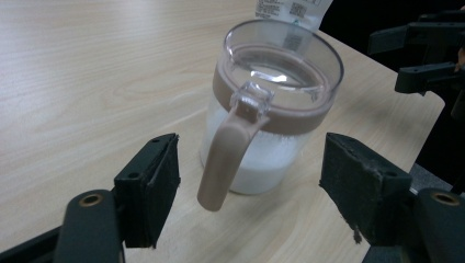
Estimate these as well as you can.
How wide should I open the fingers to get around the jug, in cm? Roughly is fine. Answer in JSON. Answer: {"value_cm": 7}
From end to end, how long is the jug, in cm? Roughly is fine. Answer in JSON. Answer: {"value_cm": 13}
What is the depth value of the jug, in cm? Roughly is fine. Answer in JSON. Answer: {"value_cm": 17}
